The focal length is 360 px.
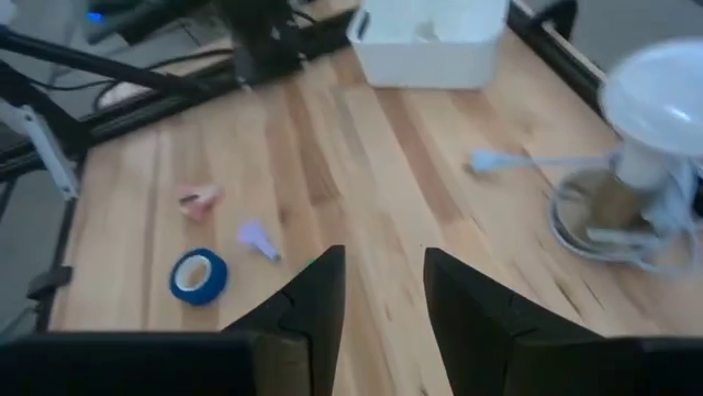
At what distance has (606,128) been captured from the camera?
0.406 metres

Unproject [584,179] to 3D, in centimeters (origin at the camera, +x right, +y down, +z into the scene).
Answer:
(23.5, -2.0, 36.0)

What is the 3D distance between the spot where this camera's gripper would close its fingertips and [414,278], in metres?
0.274

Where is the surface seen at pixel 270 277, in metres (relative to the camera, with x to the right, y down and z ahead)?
(-0.093, 0.089, 0.410)

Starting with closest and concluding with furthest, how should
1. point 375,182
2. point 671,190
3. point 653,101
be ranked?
point 653,101 → point 671,190 → point 375,182

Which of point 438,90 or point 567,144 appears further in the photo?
point 438,90

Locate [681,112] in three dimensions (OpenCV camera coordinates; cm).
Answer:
(20.0, -5.3, 21.6)

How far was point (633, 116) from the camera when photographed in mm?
225

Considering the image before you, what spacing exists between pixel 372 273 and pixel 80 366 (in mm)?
356

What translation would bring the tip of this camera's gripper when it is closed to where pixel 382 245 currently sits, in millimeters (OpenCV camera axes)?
(23, 33, 289)

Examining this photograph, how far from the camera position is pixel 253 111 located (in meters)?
0.578

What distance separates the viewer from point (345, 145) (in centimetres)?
49.0

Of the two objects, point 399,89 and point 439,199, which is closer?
point 439,199

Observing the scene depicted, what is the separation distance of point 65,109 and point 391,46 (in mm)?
554

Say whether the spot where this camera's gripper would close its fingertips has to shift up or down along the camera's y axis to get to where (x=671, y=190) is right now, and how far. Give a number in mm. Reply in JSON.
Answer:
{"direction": "up", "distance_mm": 26}

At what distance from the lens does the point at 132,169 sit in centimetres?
57.4

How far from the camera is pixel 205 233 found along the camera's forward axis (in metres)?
0.468

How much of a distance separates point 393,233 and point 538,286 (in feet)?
0.498

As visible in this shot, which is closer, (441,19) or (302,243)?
(302,243)

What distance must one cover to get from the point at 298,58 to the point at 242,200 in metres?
0.267

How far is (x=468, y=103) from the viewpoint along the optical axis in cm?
47.5

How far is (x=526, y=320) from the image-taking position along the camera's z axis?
2.49 inches

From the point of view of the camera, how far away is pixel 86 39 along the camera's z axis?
719 mm

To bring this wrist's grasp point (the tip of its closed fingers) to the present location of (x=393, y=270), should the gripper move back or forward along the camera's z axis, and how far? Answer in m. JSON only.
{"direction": "forward", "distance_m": 0.271}

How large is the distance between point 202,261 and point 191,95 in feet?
1.077

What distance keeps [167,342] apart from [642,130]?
0.899 ft

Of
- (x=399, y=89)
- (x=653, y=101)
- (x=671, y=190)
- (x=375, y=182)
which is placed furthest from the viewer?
(x=399, y=89)
